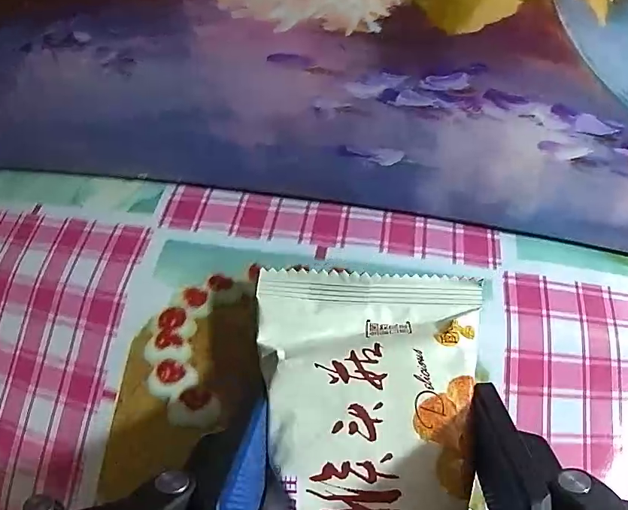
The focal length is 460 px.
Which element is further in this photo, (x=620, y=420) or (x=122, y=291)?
(x=122, y=291)

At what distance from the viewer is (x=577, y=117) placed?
12.0 cm

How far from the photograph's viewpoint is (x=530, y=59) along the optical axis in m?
0.112

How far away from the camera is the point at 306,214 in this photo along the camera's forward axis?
164 mm

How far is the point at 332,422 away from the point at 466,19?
112 millimetres

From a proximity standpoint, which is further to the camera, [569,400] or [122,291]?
[122,291]

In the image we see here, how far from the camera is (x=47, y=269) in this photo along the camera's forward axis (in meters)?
0.156

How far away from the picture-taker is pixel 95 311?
5.79 inches

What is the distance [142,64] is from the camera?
0.454 feet

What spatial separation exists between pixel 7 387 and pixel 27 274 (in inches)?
1.73

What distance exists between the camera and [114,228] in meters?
0.165

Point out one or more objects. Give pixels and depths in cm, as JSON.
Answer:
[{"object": "tablecloth", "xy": [8, 330], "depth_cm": 14.5}, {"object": "white snack packet", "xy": [369, 422], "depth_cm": 10.6}]

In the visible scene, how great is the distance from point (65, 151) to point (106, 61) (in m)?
0.050

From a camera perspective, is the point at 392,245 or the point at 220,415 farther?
the point at 392,245

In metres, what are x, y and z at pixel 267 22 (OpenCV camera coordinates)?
(-0.015, -0.068, 0.123)

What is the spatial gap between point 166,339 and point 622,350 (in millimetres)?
153

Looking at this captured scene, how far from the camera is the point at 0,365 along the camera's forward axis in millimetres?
138

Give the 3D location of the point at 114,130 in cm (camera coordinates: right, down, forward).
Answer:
(-7.6, -4.7, 15.9)
